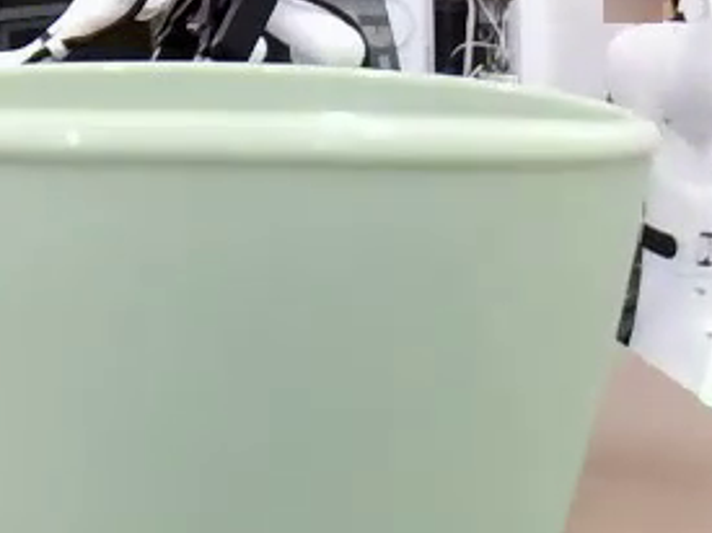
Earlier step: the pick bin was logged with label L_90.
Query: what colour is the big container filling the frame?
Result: It's a pale green.
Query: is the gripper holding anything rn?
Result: Can't tell, no gripper fingers are visible in this view.
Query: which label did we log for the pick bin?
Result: The pick bin was logged as L_90.
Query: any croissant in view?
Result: No, none visible.
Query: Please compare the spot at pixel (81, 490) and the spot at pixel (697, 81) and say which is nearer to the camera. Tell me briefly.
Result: The spot at pixel (81, 490).
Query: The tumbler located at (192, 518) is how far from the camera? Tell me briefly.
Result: The tumbler located at (192, 518) sits about 59mm away.
